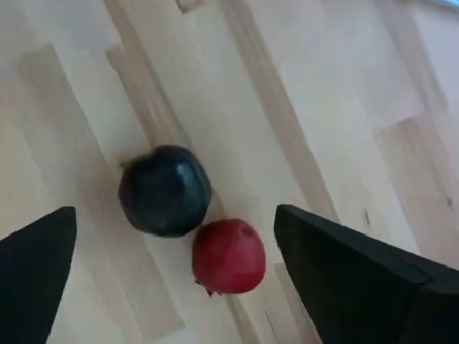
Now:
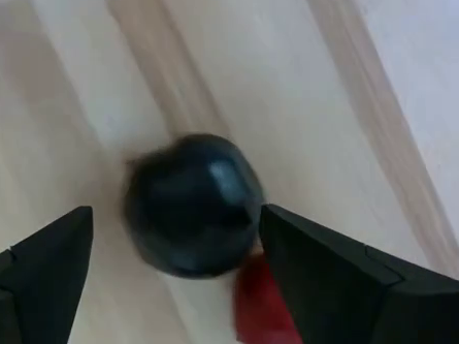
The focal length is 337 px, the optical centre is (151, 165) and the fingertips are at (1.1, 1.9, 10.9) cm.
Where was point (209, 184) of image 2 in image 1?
[175, 177]
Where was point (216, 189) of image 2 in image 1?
[179, 180]
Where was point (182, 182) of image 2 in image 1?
[157, 176]
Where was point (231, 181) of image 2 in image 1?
[189, 175]
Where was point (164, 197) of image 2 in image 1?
[146, 185]
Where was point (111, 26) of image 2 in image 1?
[110, 71]
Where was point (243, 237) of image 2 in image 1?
[198, 211]
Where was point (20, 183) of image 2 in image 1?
[43, 178]
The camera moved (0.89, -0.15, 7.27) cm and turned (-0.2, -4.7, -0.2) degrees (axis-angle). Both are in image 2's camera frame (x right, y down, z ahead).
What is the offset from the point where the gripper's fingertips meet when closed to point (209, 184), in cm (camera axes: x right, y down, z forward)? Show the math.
Match in image 1: (175, 177)
Lens distortion: small
With the camera's turn undone = (175, 177) rotated by (0.2, 4.7, 0.2) degrees = (203, 176)
Shift in y = 176 - 184 = -8 px, too small to triangulate
Depth ≈ 11.5 cm
Right of the camera = (x - centre x) * depth / focal length = (209 - 151) * 11.5 / 337 = 2.0 cm
Down from the camera = (y - centre y) * depth / focal length = (184 - 165) * 11.5 / 337 = 0.6 cm
From the fingertips = (right, down, depth) - fingertips = (2.0, 0.6, 11.5) - (1.1, 1.9, 10.9) = (0.9, -1.3, 0.6) cm
Would the fingertips close on that exact spot? maybe
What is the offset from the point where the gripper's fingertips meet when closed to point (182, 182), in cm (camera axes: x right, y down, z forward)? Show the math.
Match in image 1: (157, 176)
Lens distortion: small
With the camera's turn undone = (157, 176) rotated by (0.2, 4.7, 0.2) degrees = (185, 175)
Shift in y = 175 - 182 = -7 px, too small to triangulate
Depth ≈ 11.7 cm
Right of the camera = (x - centre x) * depth / focal length = (182 - 151) * 11.7 / 337 = 1.1 cm
Down from the camera = (y - centre y) * depth / focal length = (182 - 165) * 11.7 / 337 = 0.6 cm
From the fingertips = (right, down, depth) - fingertips = (1.1, 0.6, 11.7) - (1.1, 1.9, 10.9) = (0.0, -1.3, 0.8) cm
Would the fingertips close on that exact spot? maybe
